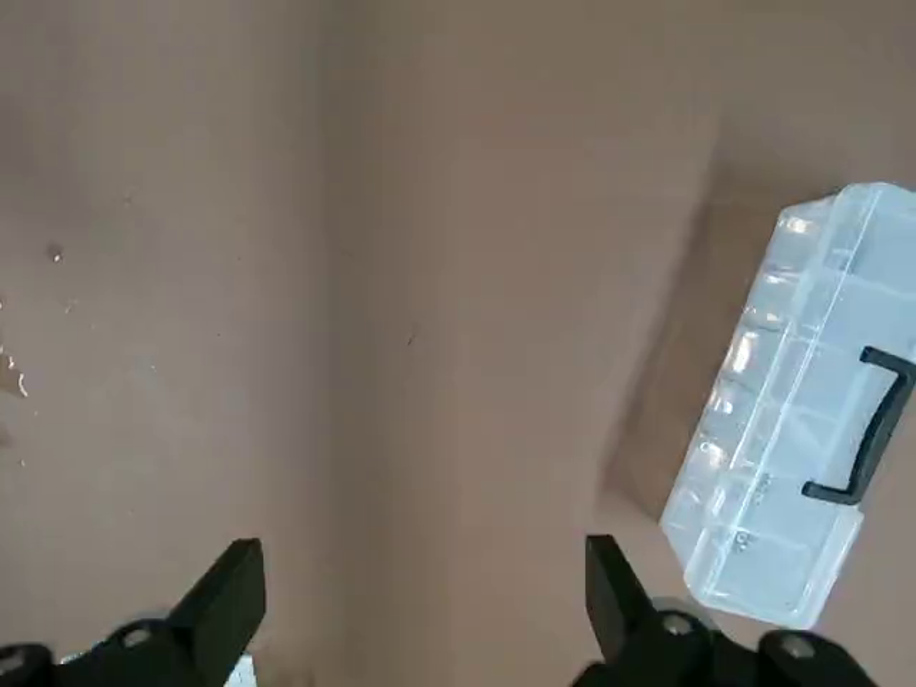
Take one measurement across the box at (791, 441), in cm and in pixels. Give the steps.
Real size ≈ 37.3 cm
Opposite edges: (724, 612), (892, 186)
Size in pixels = √((892 − 724)² + (612 − 186)²) = 458 px
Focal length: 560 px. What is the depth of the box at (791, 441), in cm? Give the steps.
Distance from the camera = focal length × real size ÷ size in pixels = 560 × 37.3 ÷ 458 = 45.6 cm
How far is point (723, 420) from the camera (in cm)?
50.9
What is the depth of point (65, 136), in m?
0.533
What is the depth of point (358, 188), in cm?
53.0
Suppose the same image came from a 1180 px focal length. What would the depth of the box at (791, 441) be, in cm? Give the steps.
Distance from the camera = focal length × real size ÷ size in pixels = 1180 × 37.3 ÷ 458 = 96.1 cm
